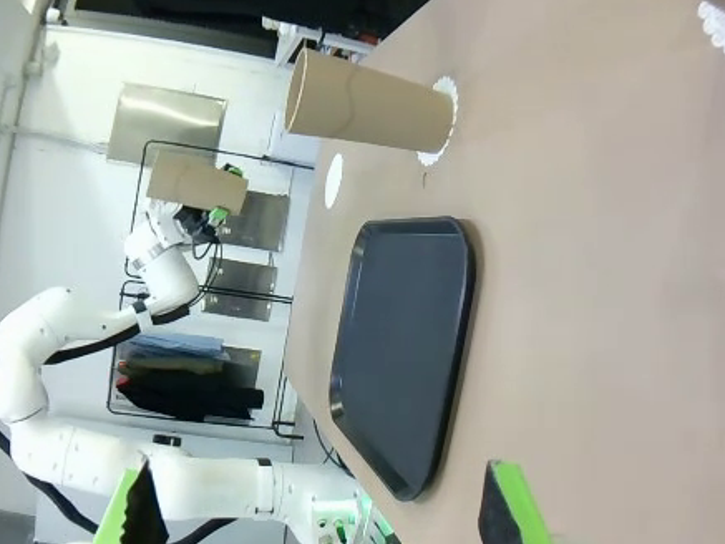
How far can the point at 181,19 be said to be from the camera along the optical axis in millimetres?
2504

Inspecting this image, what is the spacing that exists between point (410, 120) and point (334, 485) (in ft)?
2.264

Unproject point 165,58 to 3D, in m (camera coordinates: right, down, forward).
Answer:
(-1.456, -1.628, 4.186)

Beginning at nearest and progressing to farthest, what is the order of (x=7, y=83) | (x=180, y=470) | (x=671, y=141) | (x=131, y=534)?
(x=131, y=534), (x=671, y=141), (x=180, y=470), (x=7, y=83)

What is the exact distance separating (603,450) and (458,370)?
0.190 m

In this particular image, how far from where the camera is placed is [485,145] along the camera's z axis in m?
0.513

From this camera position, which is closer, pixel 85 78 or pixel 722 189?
pixel 722 189

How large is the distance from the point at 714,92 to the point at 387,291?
1.504 ft

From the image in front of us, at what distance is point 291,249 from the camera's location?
14.525 feet

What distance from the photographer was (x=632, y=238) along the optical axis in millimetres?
323

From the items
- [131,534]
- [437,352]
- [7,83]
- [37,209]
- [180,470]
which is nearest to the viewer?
[131,534]

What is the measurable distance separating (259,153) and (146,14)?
6.415 ft

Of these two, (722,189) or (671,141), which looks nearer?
(722,189)

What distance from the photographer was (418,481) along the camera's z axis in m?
0.507

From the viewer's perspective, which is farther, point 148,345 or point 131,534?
point 148,345

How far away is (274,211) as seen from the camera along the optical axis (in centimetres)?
438.7

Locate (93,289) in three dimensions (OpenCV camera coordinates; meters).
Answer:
(-1.948, 0.110, 4.080)

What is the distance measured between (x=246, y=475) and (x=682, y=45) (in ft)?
3.010

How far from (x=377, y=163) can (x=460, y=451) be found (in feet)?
1.451

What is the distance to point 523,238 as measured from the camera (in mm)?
437

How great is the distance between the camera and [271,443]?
4.334 metres

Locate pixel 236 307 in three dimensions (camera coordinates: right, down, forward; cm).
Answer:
(-91.4, 25.6, 430.6)

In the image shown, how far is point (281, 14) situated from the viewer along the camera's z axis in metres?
2.319
